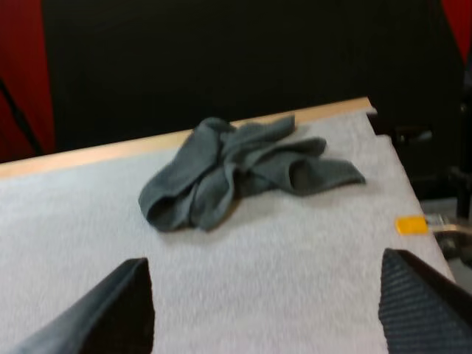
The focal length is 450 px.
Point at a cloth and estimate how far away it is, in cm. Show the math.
Location: (225, 162)
Opposite edges: (140, 194), (323, 139)
Size in the image = √((323 - 140)² + (194 - 139)²) = 191 px
Real size ≈ 29.3 cm
Distance = focal length · real size / size in the image = 450 · 29.3 / 191 = 69.0 cm
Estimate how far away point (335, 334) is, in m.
0.456
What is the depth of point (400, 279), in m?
0.106
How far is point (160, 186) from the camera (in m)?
0.677
